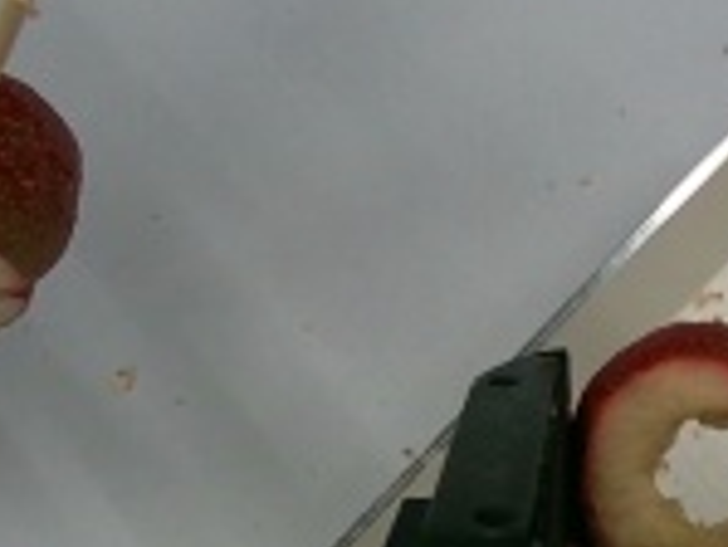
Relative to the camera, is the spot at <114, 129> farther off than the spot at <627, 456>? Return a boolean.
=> true
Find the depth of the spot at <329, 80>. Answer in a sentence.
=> The depth is 22.4 centimetres.
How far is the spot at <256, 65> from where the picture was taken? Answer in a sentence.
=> The camera is 23.4 centimetres from the spot at <256, 65>.
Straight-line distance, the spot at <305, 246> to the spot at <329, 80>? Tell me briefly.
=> Somewhere around 3.5 centimetres.
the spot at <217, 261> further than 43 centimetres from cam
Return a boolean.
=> false
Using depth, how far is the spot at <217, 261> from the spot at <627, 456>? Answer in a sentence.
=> My estimate is 14.4 centimetres.
